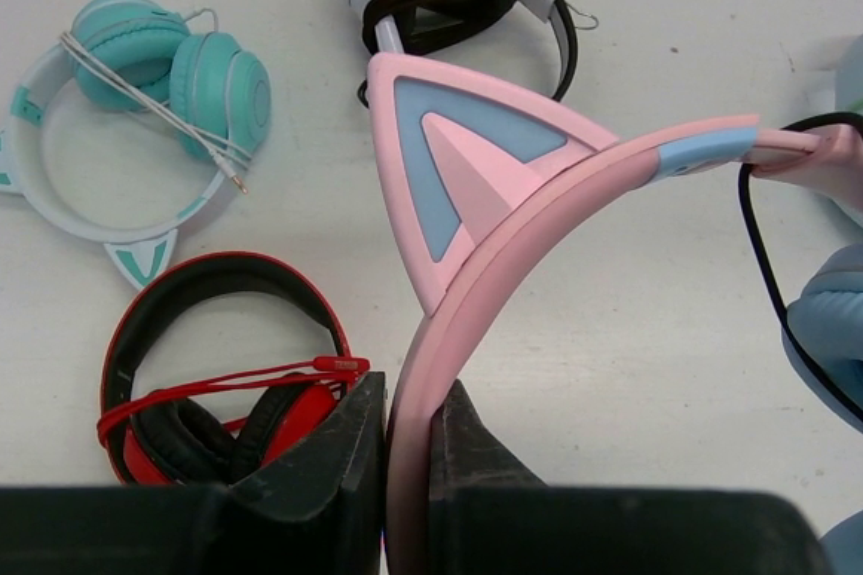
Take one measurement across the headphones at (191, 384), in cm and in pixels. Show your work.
Physical size ≈ 16.2 cm
Opposite edges: (103, 445), (322, 296)
Size in the image = √((322 − 103)² + (445 − 296)²) = 265 px
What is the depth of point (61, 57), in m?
0.421
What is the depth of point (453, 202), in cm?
11.8
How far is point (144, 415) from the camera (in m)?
0.335
